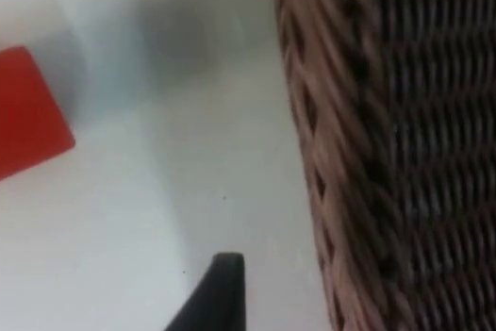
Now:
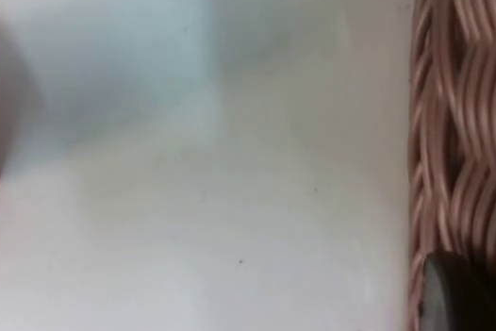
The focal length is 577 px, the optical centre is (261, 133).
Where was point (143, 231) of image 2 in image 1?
[160, 172]
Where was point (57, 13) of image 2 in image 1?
[104, 18]
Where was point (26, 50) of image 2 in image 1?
[84, 43]
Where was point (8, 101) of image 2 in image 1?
[71, 77]
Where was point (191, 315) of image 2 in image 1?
[193, 234]
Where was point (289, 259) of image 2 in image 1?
[261, 197]
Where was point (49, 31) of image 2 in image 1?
[99, 30]
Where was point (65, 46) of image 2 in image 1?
[109, 41]
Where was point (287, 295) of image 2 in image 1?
[260, 223]
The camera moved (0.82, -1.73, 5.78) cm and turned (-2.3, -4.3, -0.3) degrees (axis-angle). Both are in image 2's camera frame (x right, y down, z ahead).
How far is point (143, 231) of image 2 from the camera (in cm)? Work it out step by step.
Same point in image 1: (160, 172)
Lens distortion: small
Corrected for the turn = (160, 172) rotated by (2.3, 4.3, 0.3) degrees = (204, 148)
Disparity in y = 148 - 231 = -83 px
Pixels from centre = 148 - 133 = 15 px
Depth = (focal length * move down - pixels from centre * move ahead) / disparity = (577 * (-1.73) - 15 * 5.78) / (-83) = (-998.21 - 86.7) / (-83) = -1084.91 / (-83) = 13.1 cm
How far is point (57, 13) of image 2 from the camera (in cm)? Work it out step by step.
Same point in image 1: (104, 18)
Lens distortion: small
Corrected for the turn = (104, 18) rotated by (2.3, 4.3, 0.3) degrees = (149, -5)
Disparity in x = 149 - 57 = 92 px
Pixels from centre = 149 - 261 = -112 px
Depth = (focal length * move right - pixels from centre * move ahead) / disparity = (577 * 0.82 - (-112) * 5.78) / 92 = (473.14 - (-647.36)) / 92 = 1120.5 / 92 = 12.2 cm
